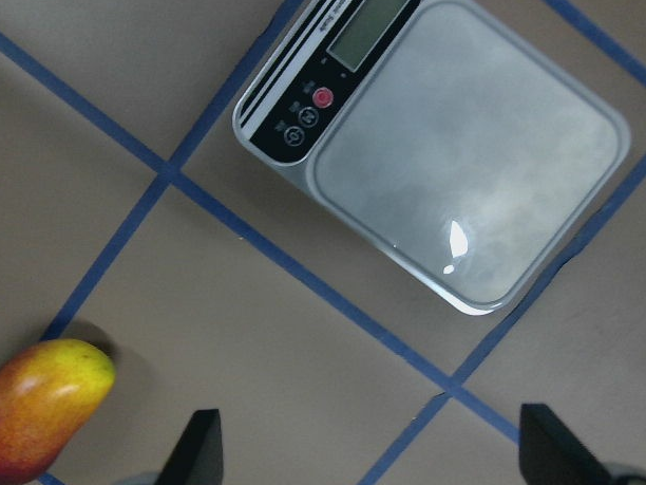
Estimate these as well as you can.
Input: does the camera sit more than 7 inches from the point at (246, 287)
Output: yes
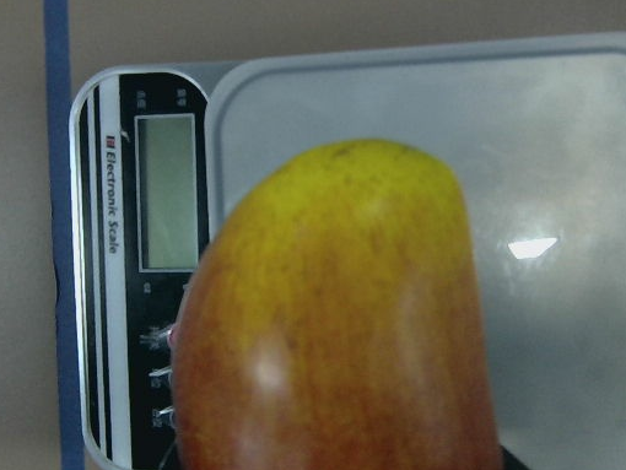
Input: does the camera sit more than 10 inches from the point at (278, 400)
Output: no
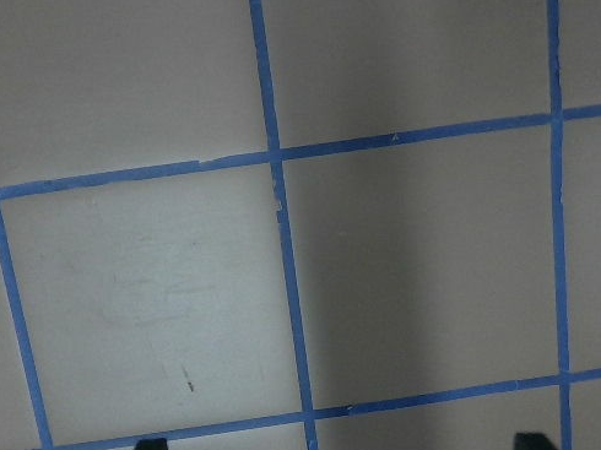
Input: does the camera sit more than 8 inches from the point at (145, 167)
Output: yes
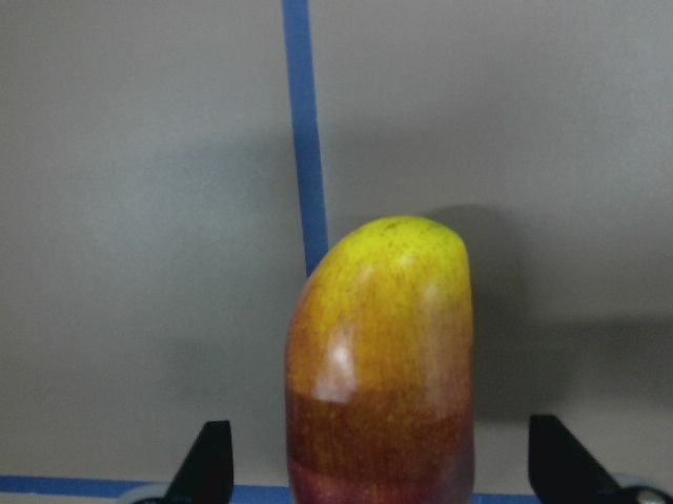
Input: does the camera sit more than 2 inches from the point at (571, 480)
Output: yes
